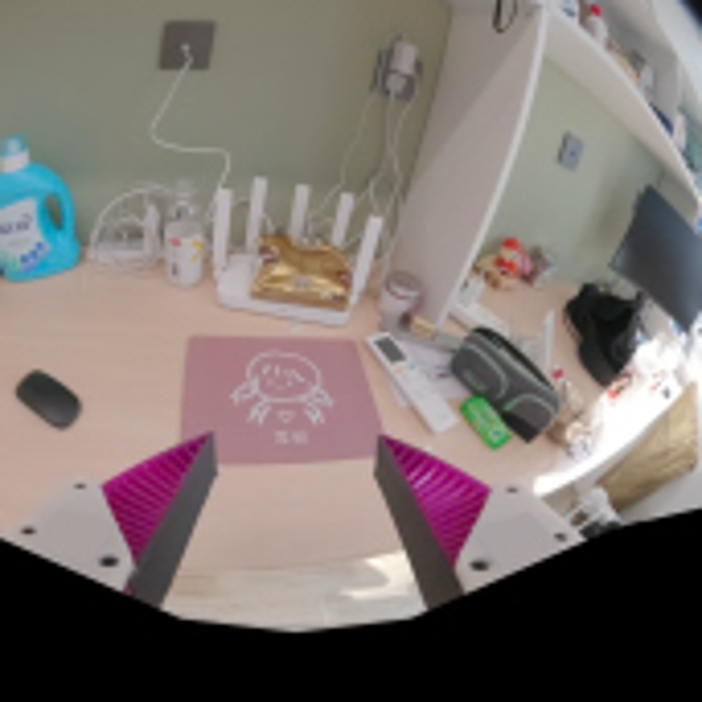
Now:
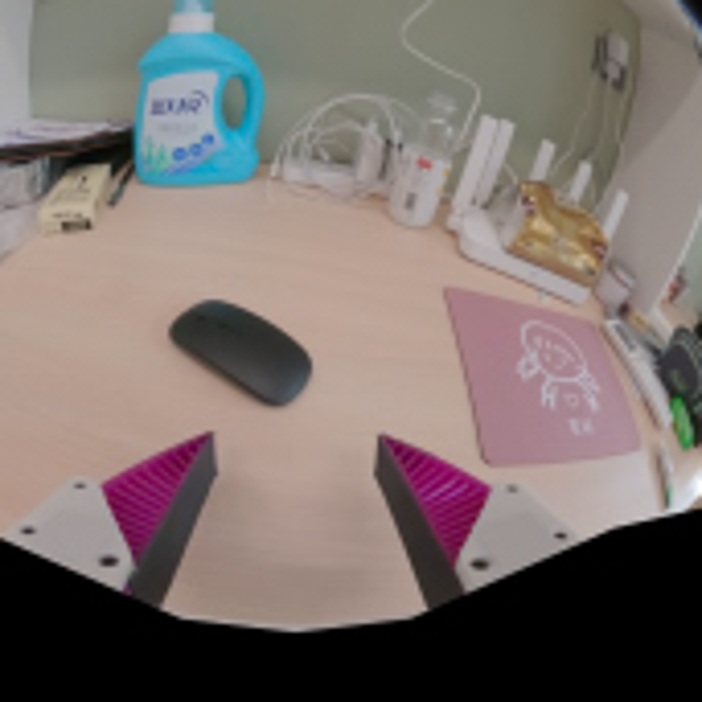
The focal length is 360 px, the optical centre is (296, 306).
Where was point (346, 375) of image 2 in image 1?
[102, 409]
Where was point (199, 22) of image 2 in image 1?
[18, 161]
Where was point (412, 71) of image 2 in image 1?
[182, 152]
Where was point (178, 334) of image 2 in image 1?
[19, 392]
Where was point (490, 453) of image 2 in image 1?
hidden
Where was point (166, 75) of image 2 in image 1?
[3, 207]
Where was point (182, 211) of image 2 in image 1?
[29, 303]
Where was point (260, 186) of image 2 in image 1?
[80, 271]
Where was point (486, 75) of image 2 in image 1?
[248, 136]
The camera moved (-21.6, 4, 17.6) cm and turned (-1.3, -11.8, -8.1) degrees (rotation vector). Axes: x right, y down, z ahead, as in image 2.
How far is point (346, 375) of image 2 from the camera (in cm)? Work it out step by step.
In image 1: (102, 409)
Lens distortion: too large to triangulate
Depth by eye ≈ 27.0 cm
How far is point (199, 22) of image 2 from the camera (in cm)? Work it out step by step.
In image 1: (18, 161)
Lens distortion: too large to triangulate
Depth by eye ≈ 32.6 cm
